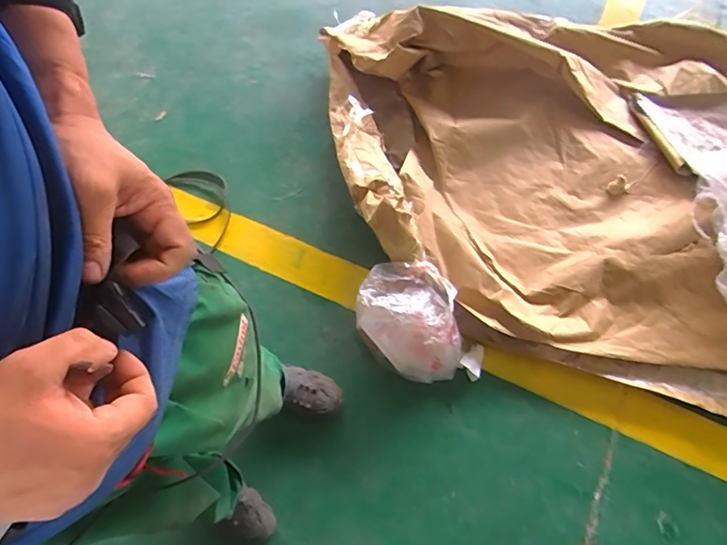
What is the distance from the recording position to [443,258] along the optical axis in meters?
1.243

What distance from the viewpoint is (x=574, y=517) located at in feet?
3.638

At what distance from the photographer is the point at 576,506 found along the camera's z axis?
111.5 centimetres

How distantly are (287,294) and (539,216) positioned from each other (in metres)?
0.760

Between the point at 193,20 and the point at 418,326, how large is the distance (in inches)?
55.35

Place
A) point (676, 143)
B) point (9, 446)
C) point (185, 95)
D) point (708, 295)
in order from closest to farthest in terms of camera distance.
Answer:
1. point (9, 446)
2. point (708, 295)
3. point (676, 143)
4. point (185, 95)

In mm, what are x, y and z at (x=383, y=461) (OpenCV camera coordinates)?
(50, 465, 1166)

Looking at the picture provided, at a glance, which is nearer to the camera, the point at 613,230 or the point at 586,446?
the point at 586,446

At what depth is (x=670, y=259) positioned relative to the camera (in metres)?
1.250

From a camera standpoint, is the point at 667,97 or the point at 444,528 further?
the point at 667,97

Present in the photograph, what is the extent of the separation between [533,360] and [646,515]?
421 mm

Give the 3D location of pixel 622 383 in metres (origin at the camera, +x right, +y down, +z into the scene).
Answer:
(0.652, 0.279, 1.188)

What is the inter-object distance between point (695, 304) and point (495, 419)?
2.007ft

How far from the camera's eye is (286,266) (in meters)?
1.340

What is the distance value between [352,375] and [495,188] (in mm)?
682

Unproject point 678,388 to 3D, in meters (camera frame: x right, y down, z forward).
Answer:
(0.786, 0.289, 1.180)

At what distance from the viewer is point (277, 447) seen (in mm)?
1167

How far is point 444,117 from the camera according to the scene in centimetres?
142.1

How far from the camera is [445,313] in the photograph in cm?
115.6

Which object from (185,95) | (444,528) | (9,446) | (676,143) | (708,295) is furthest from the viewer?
(185,95)

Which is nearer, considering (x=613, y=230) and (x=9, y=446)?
(x=9, y=446)

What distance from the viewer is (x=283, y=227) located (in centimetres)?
141.3

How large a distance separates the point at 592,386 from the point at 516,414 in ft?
0.672
